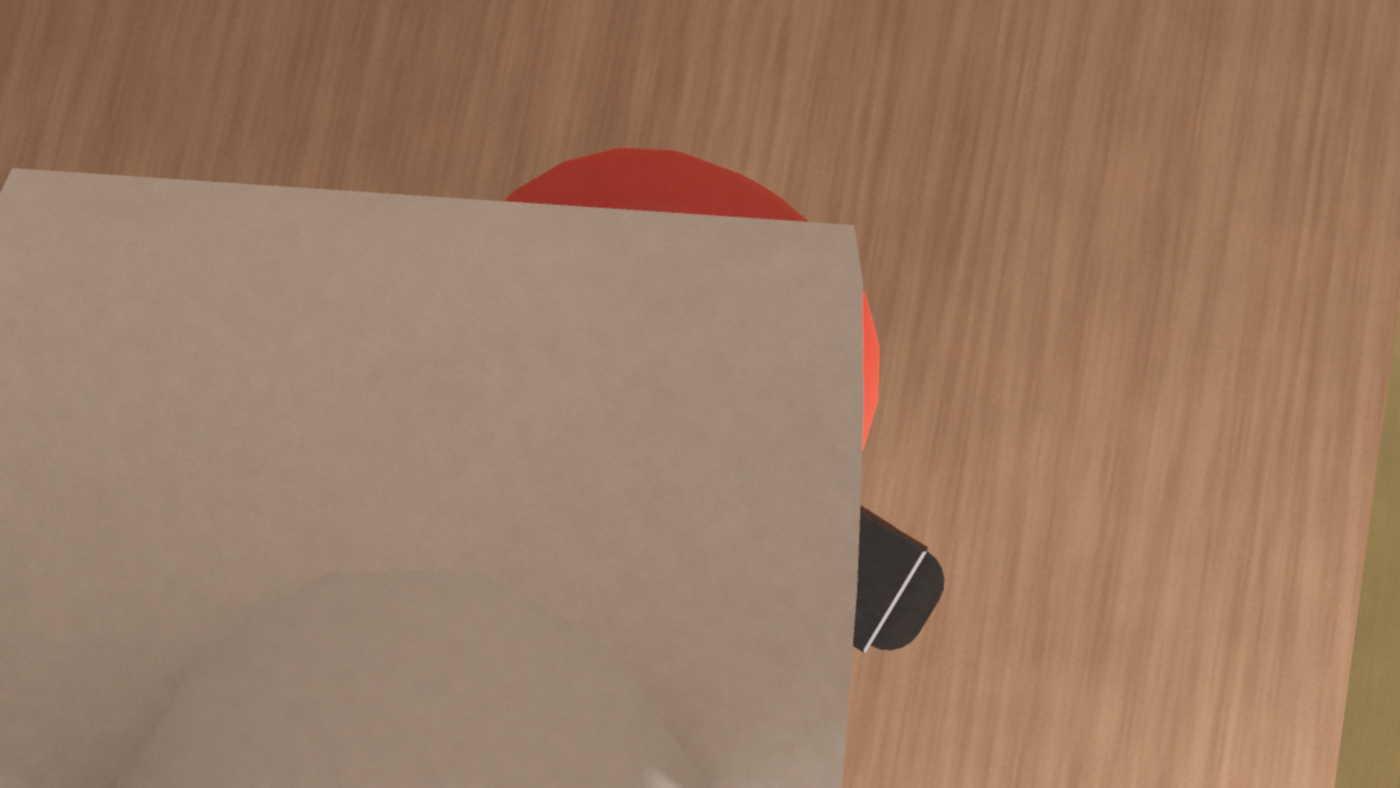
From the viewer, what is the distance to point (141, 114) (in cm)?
109.8

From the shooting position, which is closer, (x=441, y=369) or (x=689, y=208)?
(x=441, y=369)

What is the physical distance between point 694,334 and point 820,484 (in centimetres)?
2.5

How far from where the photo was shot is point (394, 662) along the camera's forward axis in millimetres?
462

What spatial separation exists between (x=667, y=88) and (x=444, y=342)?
63.1 cm

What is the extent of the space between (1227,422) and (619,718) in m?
0.639

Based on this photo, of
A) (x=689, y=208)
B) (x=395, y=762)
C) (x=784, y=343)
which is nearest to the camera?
(x=395, y=762)

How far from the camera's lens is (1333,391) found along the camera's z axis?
3.584 feet

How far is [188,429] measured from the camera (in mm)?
475

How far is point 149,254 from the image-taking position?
490 millimetres

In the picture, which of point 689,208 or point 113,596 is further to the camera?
point 689,208

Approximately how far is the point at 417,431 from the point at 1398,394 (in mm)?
1553

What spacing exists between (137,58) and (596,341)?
63.8 centimetres

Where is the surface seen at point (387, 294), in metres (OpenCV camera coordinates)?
(-0.037, -0.012, 0.488)

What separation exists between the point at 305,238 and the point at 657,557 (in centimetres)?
6.0

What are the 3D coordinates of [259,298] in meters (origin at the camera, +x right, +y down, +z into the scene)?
(-0.052, -0.011, 0.486)

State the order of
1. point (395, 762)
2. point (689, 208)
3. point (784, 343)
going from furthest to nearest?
point (689, 208) > point (784, 343) > point (395, 762)

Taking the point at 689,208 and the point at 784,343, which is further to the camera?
the point at 689,208

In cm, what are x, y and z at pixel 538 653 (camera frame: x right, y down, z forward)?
(-1.8, 2.9, 46.7)

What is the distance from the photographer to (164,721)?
473mm

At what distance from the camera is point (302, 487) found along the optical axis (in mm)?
474

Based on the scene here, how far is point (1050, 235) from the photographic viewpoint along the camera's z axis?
110.2 cm

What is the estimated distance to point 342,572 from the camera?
472 millimetres
